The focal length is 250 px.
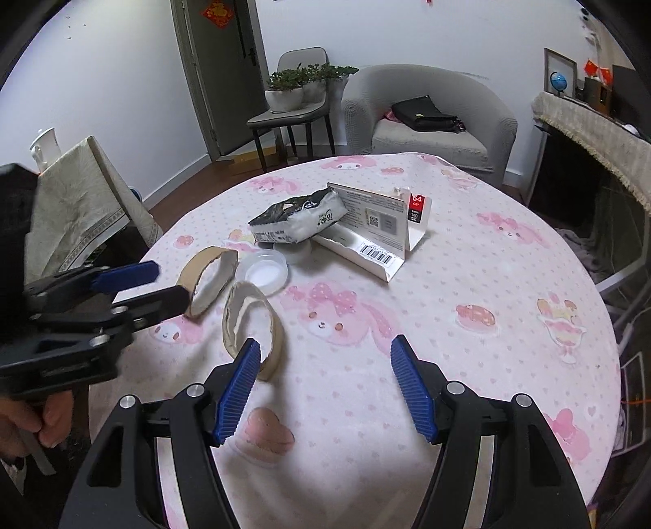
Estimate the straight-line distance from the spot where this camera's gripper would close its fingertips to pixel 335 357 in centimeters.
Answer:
1.6

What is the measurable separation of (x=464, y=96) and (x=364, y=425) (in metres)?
1.345

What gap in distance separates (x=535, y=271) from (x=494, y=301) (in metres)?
0.065

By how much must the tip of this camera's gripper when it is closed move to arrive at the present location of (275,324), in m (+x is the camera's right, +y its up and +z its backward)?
(-0.030, 0.007, -0.014)

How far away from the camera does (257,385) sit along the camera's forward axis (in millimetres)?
132

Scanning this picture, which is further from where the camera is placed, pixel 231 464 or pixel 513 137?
pixel 513 137

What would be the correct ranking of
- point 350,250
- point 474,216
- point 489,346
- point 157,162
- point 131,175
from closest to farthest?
point 489,346 < point 350,250 < point 474,216 < point 131,175 < point 157,162

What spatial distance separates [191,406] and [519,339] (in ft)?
0.595

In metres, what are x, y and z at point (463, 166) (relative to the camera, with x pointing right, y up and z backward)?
(0.545, 0.423, -0.805)

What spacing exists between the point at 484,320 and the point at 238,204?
0.274 m

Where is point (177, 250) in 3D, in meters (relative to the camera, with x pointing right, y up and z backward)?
(-0.158, 0.025, -0.234)

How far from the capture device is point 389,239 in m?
0.181

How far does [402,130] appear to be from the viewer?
0.899 meters

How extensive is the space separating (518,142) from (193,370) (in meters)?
1.755

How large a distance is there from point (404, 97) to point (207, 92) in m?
1.791

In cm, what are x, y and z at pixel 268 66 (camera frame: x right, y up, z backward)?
(-39.1, 143.2, -124.8)

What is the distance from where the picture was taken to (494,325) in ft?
0.440

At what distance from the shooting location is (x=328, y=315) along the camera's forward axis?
16.0cm

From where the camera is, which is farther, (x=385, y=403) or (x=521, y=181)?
(x=521, y=181)

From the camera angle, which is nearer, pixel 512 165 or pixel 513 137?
pixel 513 137

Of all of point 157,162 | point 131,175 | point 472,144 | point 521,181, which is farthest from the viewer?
point 157,162

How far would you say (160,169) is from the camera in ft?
5.293

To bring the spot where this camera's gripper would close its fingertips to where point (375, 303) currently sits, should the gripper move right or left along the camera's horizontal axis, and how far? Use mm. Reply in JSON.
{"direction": "right", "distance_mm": 32}

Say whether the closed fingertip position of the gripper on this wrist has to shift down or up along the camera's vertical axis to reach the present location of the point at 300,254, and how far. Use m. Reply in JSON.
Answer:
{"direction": "up", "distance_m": 0.052}

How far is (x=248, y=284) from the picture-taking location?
160mm

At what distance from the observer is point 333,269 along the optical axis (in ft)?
0.613

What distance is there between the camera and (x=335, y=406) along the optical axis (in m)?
0.119
